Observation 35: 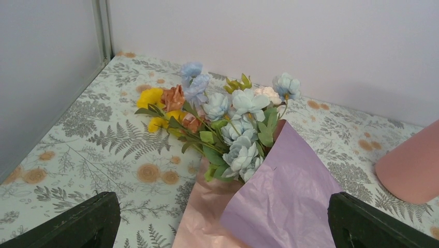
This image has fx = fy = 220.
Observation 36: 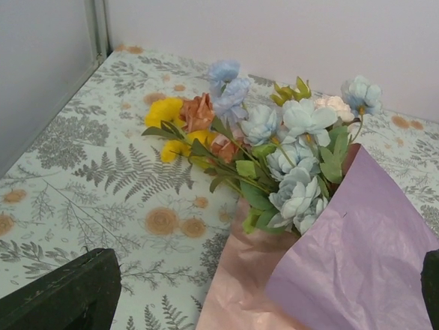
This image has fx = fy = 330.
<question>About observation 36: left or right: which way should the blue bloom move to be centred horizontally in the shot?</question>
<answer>Left</answer>
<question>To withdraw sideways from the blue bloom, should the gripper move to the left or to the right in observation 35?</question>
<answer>Left</answer>
